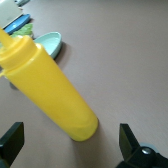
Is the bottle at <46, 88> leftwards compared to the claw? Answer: yes
